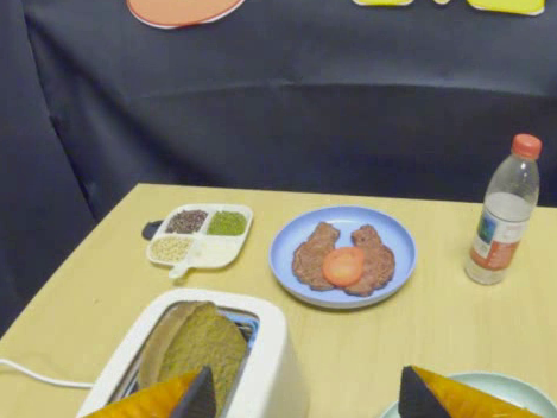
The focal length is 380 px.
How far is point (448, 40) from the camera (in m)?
0.604
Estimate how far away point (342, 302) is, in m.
0.452
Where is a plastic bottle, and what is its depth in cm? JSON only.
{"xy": [516, 179], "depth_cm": 38.7}
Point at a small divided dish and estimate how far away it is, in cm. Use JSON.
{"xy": [188, 247], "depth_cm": 56.1}
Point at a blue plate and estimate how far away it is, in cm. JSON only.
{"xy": [346, 217], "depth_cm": 60.9}
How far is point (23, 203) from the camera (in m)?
0.693
